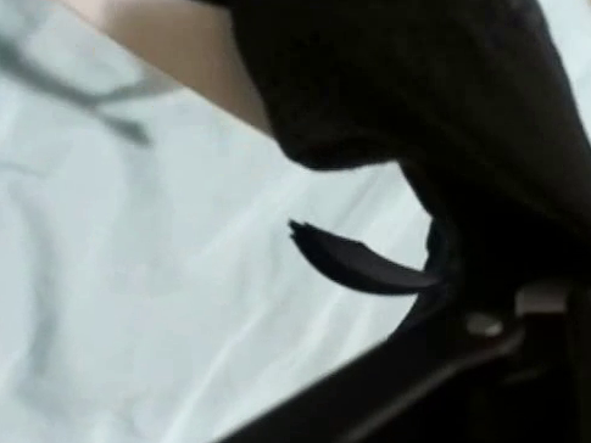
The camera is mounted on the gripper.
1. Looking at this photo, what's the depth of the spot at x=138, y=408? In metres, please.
Approximately 0.531 m
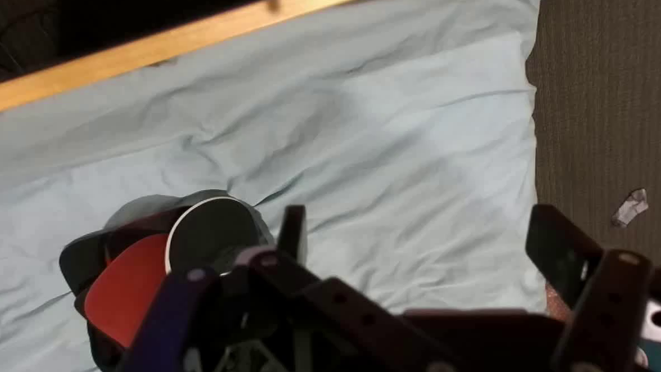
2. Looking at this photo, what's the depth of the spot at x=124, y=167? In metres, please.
Approximately 0.509 m
